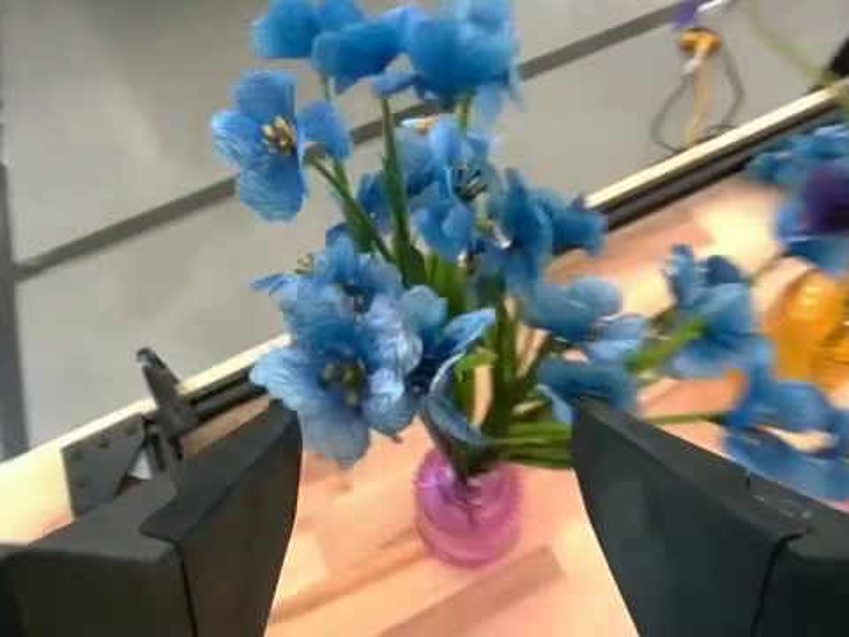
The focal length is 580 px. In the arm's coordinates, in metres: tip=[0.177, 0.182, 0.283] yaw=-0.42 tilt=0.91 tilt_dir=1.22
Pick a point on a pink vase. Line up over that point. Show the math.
Pink vase: pixel (467, 505)
Going straight down, the gripper lands at: (447, 600)
Gap right in the image ≈ 0.012 m
Gap up in the image ≈ 0.032 m
Image right, in the arm's axes = (cos(yaw), sin(yaw)) = (cos(-0.42), sin(-0.42)) = (0.913, -0.408)
Image up, in the arm's axes = (-sin(yaw), cos(yaw)) = (0.408, 0.913)
Move = gap right · image right + gap up · image up = 0.012 · (0.913, -0.408) + 0.032 · (0.408, 0.913) = (0.024, 0.024) m
Goal = tip + move = (0.177, 0.182) + (0.024, 0.024) = (0.201, 0.206) m
Length of the move = √(0.024² + 0.024²) = 0.034 m
Lined up already (within 0.02 m)? 0.034 ≥ 0.02, so no
